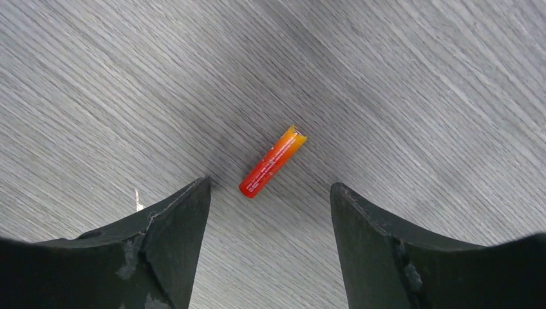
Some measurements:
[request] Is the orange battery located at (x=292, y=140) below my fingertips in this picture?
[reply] no
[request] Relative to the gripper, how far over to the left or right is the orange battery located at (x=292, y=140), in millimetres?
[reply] 12 mm right
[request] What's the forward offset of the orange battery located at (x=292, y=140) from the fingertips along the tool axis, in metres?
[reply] 0.012 m
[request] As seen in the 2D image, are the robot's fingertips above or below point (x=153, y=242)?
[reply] above
